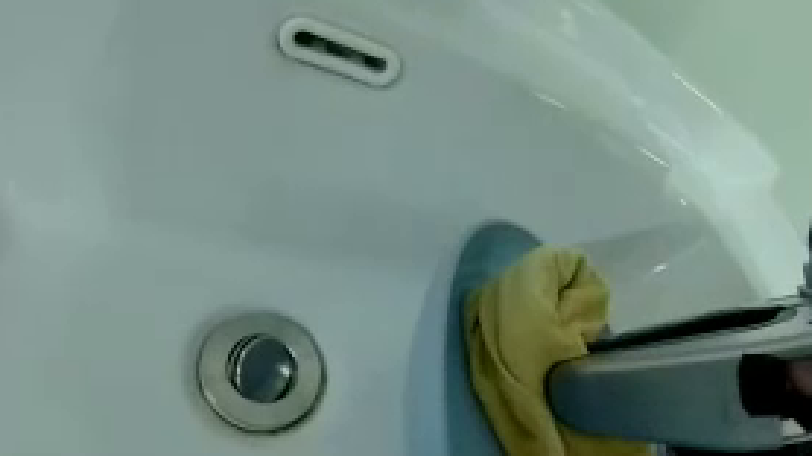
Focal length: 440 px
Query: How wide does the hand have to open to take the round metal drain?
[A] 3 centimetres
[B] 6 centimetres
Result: [B] 6 centimetres
